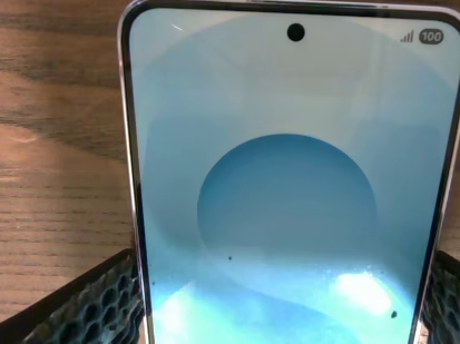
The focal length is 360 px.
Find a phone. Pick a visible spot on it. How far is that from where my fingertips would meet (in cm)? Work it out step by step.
Where the fingertips would meet: pixel (276, 272), depth ~ 9.5 cm
Phone: pixel (295, 95), depth ~ 7.4 cm
Forward = object depth - fingertip depth = 7.4 - 9.5 = -2.1 cm
Right of the fingertips ~ 0.4 cm
Down from the fingertips ~ -4.4 cm
Straight-line distance = sqrt(forward**2 + right**2 + down**2) = sqrt((-2.1)**2 + 0.4**2 + (-4.4)**2) = 4.9 cm
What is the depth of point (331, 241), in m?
0.084
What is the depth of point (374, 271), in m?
0.086
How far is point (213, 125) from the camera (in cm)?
7.6
